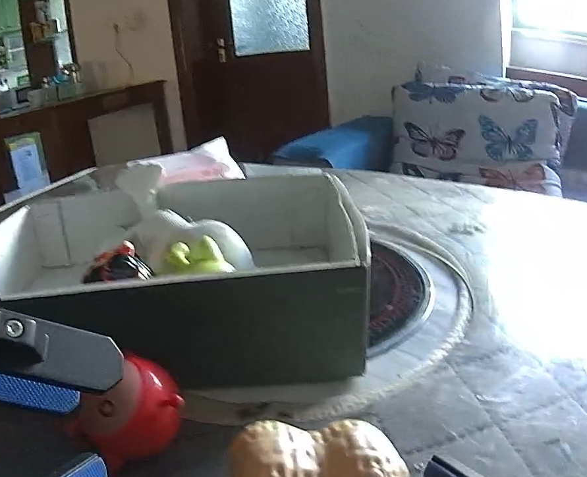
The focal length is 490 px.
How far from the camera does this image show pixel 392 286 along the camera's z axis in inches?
14.18

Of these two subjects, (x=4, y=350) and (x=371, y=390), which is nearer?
(x=4, y=350)

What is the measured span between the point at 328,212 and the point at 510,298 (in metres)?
0.16

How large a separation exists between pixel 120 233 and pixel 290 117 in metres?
2.17

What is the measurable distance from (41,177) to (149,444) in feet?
12.76

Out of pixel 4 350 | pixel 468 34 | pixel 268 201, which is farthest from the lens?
pixel 468 34

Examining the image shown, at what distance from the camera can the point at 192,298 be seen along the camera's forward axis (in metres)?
0.24

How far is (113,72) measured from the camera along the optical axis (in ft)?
8.75

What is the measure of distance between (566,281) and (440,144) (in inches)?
51.80

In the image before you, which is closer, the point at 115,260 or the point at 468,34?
the point at 115,260

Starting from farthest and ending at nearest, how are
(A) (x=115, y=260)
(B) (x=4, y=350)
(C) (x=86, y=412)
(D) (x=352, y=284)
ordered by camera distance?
(A) (x=115, y=260), (D) (x=352, y=284), (C) (x=86, y=412), (B) (x=4, y=350)

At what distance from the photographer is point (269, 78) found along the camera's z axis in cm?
248.1

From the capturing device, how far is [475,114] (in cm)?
153.3

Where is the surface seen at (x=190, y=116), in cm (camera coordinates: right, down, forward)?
(-54.5, -67.8, 257.5)

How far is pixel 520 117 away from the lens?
1465 mm

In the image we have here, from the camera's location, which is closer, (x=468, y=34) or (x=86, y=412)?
(x=86, y=412)

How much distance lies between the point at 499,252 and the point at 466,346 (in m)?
0.16

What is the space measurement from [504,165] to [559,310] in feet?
4.26

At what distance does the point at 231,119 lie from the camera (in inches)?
105.03

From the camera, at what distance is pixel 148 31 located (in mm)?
2469

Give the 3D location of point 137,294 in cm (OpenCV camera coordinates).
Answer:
(-7.7, 2.6, 23.3)

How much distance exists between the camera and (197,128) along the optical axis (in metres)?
2.60

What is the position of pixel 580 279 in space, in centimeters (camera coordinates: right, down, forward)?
(23.8, 2.2, 35.7)
